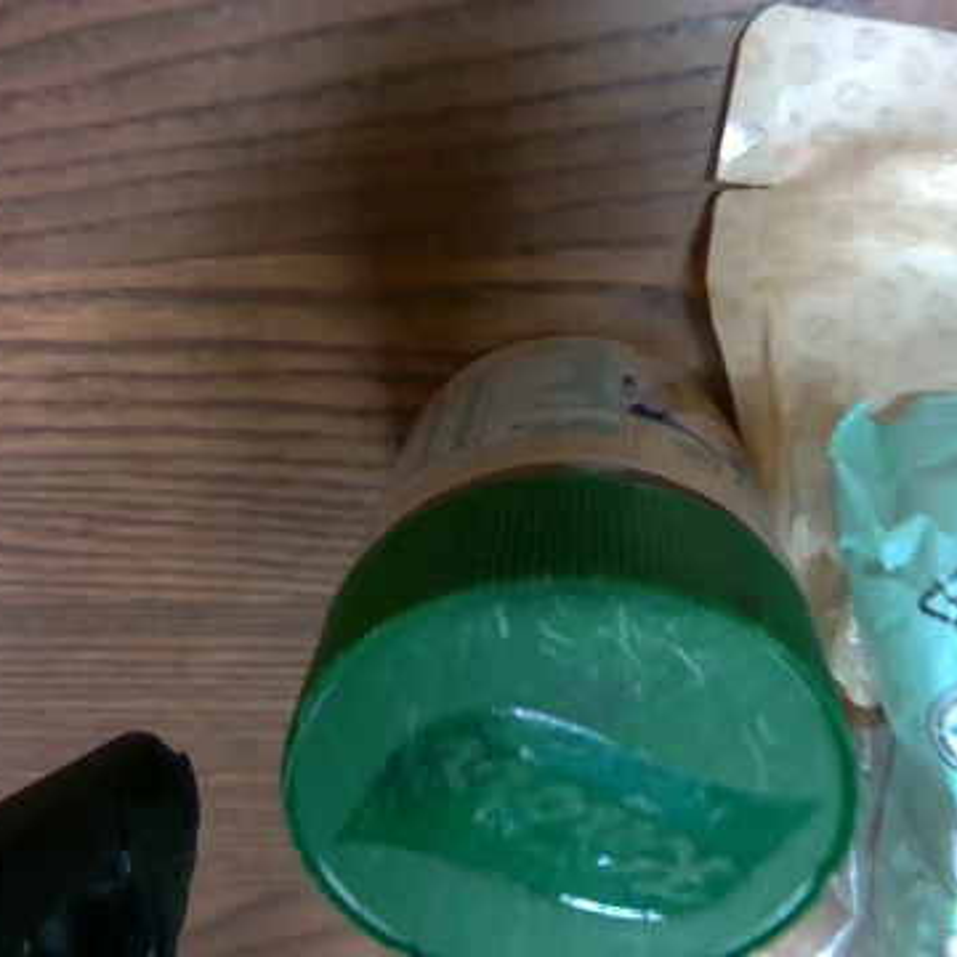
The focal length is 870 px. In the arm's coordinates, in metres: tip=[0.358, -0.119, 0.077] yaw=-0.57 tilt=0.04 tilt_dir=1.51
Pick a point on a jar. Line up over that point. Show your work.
Jar: pixel (570, 774)
Going straight down, the gripper lands at: (549, 785)
Offset right in the image ≈ 0.003 m
Offset up in the image ≈ 0.002 m
Image right, in the arm's axes = (cos(yaw), sin(yaw)) = (cos(-0.57), sin(-0.57)) = (0.842, -0.540)
Image up, in the arm's axes = (-sin(yaw), cos(yaw)) = (0.540, 0.842)
Move = offset right × image right + offset up × image up = 0.003 × (0.842, -0.540) + 0.002 × (0.540, 0.842) = (0.004, 0.000) m
Target = tip + move = (0.358, -0.119) + (0.004, 0.000) = (0.362, -0.119) m
Length of the move = √(0.004² + 0.000²) = 0.004 m
Lined up before the move (within 0.02 m)? 0.004 < 0.02, so yes
